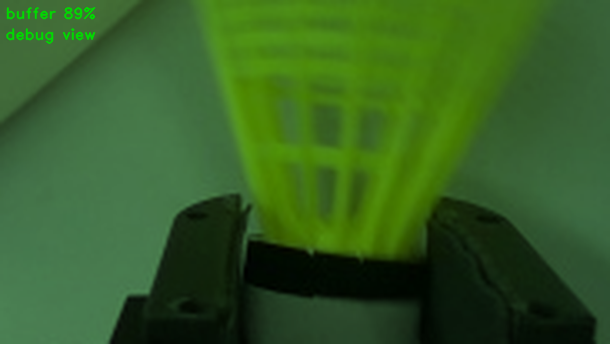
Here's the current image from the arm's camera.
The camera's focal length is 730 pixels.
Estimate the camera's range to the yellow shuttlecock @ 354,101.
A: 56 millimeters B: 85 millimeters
B
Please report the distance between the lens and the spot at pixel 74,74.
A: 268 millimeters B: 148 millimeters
B
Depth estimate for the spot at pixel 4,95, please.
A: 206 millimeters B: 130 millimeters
B
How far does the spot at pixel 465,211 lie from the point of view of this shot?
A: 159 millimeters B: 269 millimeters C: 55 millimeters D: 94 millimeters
D
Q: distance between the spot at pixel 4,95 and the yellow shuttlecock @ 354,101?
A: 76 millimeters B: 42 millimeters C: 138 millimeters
A
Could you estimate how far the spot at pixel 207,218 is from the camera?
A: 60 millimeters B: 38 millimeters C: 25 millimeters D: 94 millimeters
D
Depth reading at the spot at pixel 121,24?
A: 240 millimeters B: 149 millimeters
B
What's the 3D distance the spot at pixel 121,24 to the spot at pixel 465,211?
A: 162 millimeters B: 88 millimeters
B
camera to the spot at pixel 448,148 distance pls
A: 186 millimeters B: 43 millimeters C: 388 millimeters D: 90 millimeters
D
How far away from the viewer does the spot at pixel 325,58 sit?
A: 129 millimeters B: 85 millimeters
B
